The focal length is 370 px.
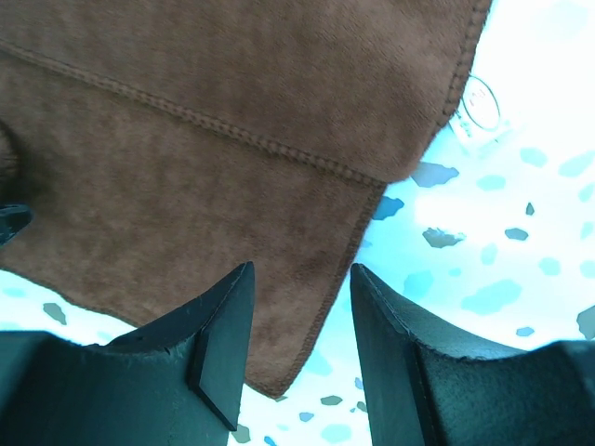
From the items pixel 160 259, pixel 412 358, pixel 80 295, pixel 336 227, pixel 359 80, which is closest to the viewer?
pixel 412 358

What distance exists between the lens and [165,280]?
0.21m

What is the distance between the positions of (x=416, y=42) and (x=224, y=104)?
0.08 meters

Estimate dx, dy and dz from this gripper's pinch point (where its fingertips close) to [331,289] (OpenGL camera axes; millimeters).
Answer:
(15, -14, -42)

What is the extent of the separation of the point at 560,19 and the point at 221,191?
154mm

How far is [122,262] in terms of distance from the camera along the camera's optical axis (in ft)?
0.68

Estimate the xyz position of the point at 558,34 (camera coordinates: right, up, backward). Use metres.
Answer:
(0.094, 0.072, -0.133)

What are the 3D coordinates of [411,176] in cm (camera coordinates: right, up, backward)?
(4.7, 2.3, -16.2)

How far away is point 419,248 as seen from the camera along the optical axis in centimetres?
17.5

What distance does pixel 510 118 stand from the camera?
0.15 metres

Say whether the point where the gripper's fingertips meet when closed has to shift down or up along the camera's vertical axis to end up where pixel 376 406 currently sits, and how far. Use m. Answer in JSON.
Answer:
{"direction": "down", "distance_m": 0.029}

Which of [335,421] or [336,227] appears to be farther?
[335,421]

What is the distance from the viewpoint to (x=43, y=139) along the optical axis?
18.7 centimetres

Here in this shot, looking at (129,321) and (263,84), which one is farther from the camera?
(129,321)

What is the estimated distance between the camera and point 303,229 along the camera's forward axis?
0.589ft

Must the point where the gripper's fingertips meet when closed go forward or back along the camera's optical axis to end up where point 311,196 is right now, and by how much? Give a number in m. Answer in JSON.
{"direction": "forward", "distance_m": 0.023}

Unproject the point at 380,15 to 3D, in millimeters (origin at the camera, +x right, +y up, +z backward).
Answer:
(30, 83, -141)

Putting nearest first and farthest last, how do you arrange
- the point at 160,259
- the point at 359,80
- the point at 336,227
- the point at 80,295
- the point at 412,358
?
the point at 412,358 → the point at 359,80 → the point at 336,227 → the point at 160,259 → the point at 80,295

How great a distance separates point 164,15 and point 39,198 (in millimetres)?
125

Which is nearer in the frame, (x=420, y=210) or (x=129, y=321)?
(x=420, y=210)

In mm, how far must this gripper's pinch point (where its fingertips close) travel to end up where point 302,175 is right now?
47

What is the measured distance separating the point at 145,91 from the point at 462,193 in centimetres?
15.0

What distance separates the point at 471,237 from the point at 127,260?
0.597 feet

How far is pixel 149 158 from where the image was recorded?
18.0 cm

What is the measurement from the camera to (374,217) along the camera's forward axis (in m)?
0.17

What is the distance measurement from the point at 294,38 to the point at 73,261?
17.7cm

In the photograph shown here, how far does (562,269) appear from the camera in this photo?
166mm
